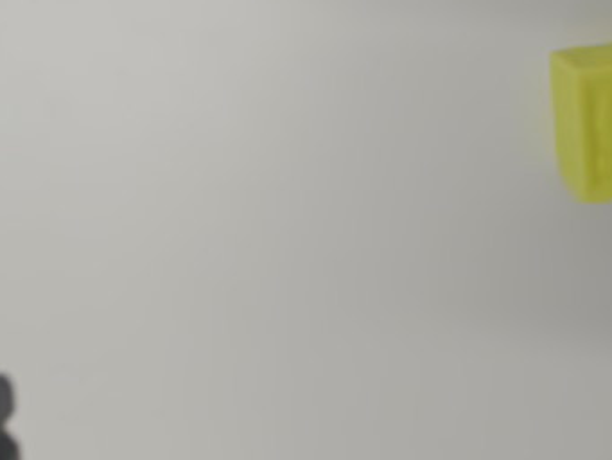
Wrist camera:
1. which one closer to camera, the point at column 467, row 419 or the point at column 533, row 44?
the point at column 533, row 44
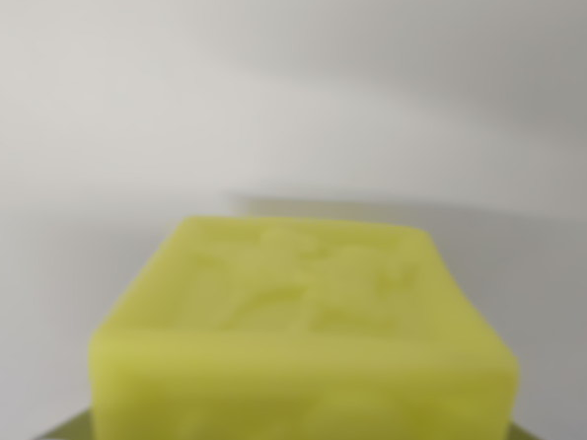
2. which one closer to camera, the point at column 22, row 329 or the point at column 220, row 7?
the point at column 220, row 7
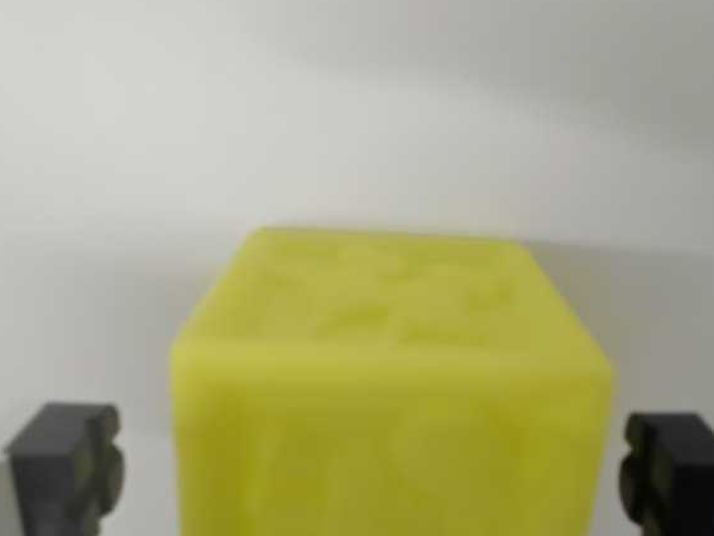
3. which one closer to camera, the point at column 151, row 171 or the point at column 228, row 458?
the point at column 228, row 458
